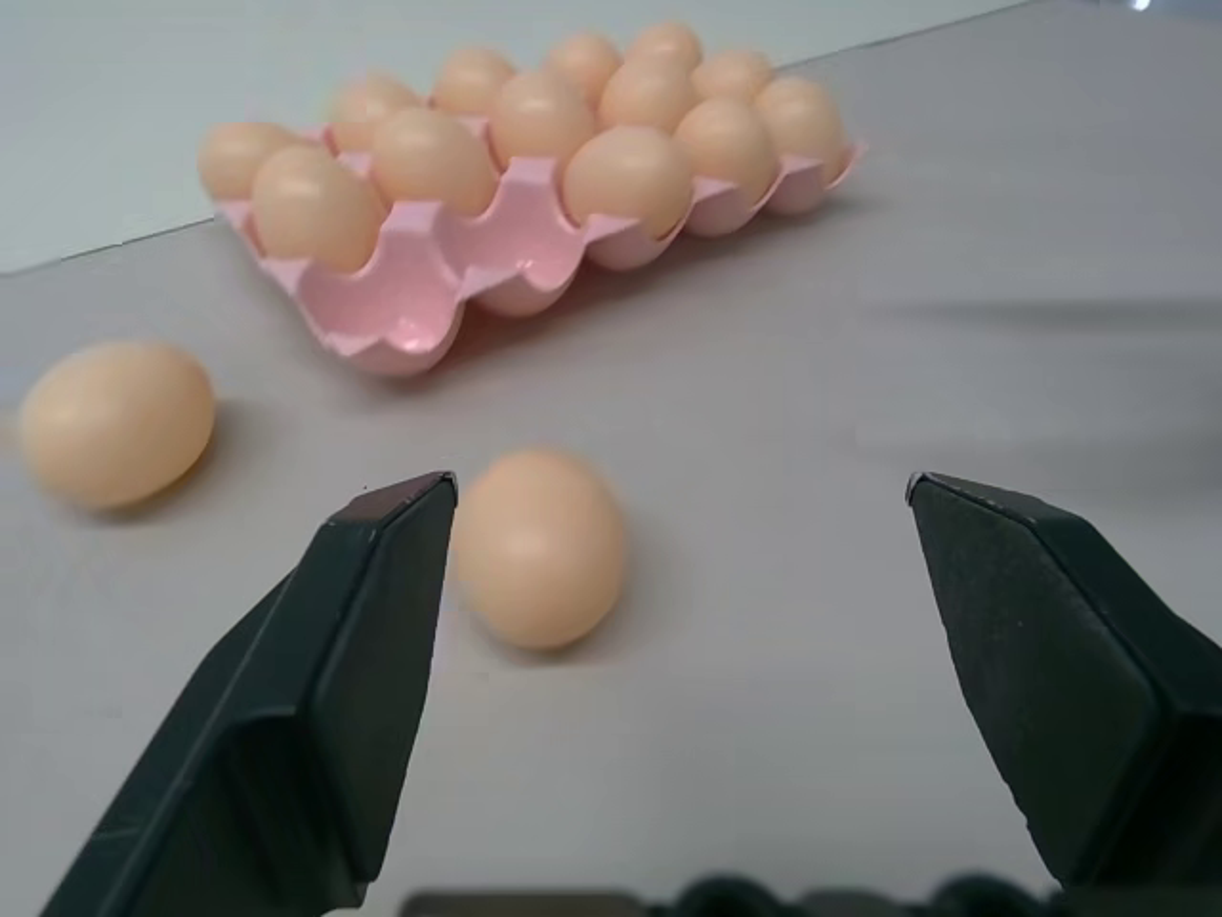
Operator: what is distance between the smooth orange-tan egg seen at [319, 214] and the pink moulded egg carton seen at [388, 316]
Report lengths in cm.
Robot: Around 3.8 cm.
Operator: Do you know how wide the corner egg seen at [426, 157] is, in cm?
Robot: Around 4.2 cm.
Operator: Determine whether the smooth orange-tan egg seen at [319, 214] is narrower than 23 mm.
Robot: No.
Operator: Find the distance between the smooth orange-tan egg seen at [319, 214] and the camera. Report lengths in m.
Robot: Around 0.234 m.
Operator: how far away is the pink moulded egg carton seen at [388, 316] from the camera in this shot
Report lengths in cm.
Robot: Around 23.7 cm.
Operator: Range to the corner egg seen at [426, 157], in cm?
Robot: Around 24.9 cm.
